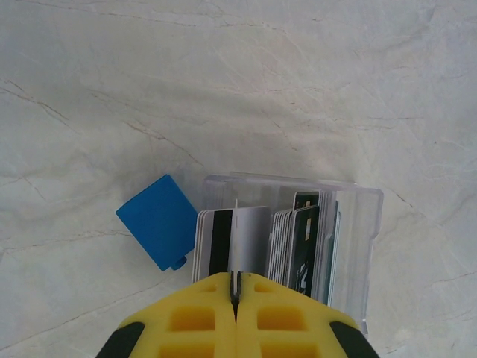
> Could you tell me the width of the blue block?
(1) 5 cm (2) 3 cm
2
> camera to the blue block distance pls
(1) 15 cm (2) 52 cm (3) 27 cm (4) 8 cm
1
